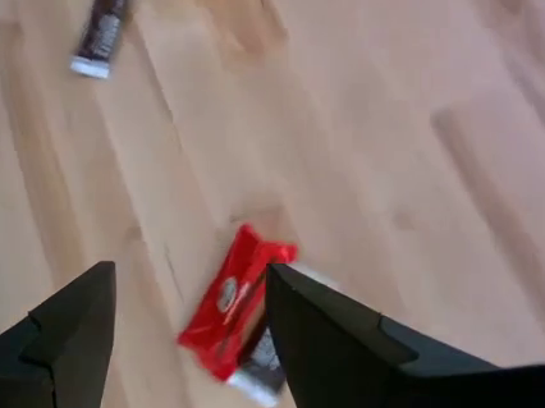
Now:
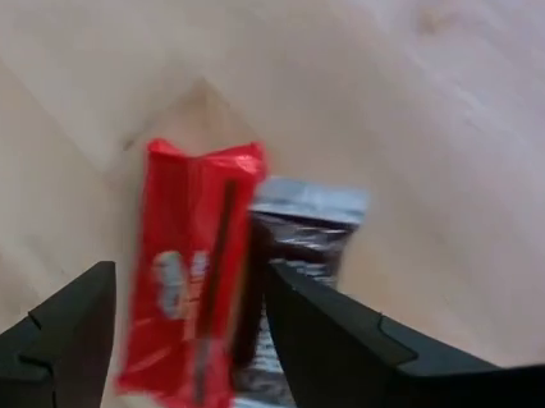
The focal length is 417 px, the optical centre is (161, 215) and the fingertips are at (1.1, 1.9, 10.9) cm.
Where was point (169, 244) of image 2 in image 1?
[234, 275]
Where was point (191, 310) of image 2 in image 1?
[231, 310]
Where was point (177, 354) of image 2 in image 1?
[215, 330]
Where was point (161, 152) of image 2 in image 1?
[247, 232]
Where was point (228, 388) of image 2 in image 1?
[235, 359]
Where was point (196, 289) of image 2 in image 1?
[238, 301]
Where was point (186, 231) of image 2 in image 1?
[244, 272]
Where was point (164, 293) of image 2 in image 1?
[223, 297]
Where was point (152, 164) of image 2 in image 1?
[240, 236]
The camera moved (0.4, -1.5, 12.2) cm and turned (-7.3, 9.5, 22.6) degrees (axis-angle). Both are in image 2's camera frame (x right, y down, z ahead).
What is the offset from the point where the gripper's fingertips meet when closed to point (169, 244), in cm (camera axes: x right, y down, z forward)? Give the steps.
Match in image 1: (234, 275)
Lens distortion: too large to triangulate
Depth by eye ≈ 11.9 cm
Right of the camera = (x - centre x) · depth / focal length = (169 - 161) · 11.9 / 417 = 0.2 cm
Down from the camera = (y - centre y) · depth / focal length = (244 - 215) · 11.9 / 417 = 0.8 cm
Offset = (right, down, depth) - fingertips = (0.2, 0.8, 11.9) - (1.1, 1.9, 10.9) = (-0.9, -1.1, 1.0) cm
Between the fingers? maybe
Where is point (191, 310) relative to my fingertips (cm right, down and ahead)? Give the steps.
Match in image 1: (231, 310)
Lens distortion: small
Without the rotation = (231, 310) rotated by (7.3, -9.5, -22.6) degrees = (182, 236)
Disparity in y = 236 - 310 = -74 px
Pixels from centre = 236 - 215 = 21 px
Depth = (focal length · move down - pixels from centre · move ahead) / disparity = (417 · (-1.5) - 21 · 12.2) / (-74) = (-625.5 - 256.2) / (-74) = -881.7 / (-74) = 11.9 cm
Right of the camera = (x - centre x) · depth / focal length = (191 - 161) · 11.9 / 417 = 0.9 cm
Down from the camera = (y - centre y) · depth / focal length = (310 - 215) · 11.9 / 417 = 2.7 cm
Offset = (right, down, depth) - fingertips = (0.9, 2.7, 11.9) - (1.1, 1.9, 10.9) = (-0.2, 0.8, 1.0) cm
Between the fingers? maybe
